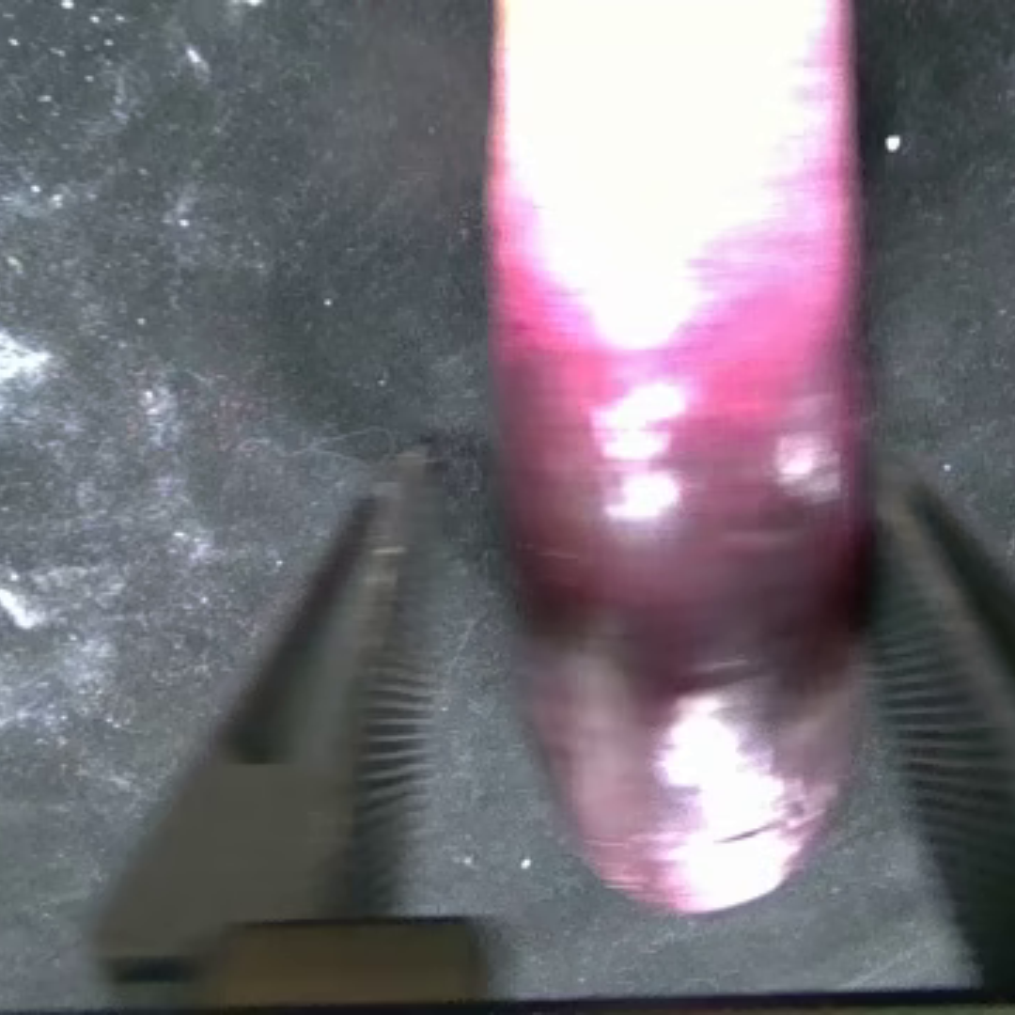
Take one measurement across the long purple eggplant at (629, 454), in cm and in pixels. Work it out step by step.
Real size ≈ 3.7 cm
Edges: (502, 457), (860, 449)
Size in the image = √((860 - 502)² + (457 - 449)²) = 358 px
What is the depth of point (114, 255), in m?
0.104
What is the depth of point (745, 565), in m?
0.090
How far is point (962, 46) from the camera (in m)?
0.103
